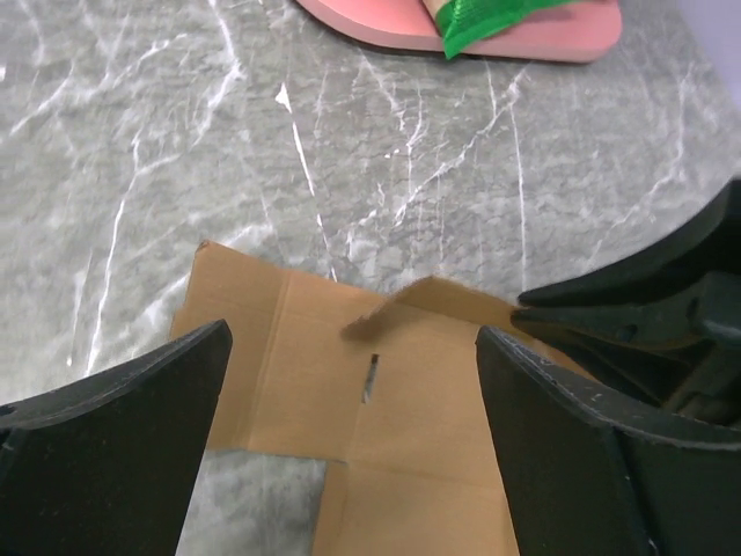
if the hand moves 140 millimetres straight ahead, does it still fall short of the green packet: yes
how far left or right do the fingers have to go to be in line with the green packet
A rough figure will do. right 79 millimetres
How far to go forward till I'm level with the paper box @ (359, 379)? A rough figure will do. 48 millimetres
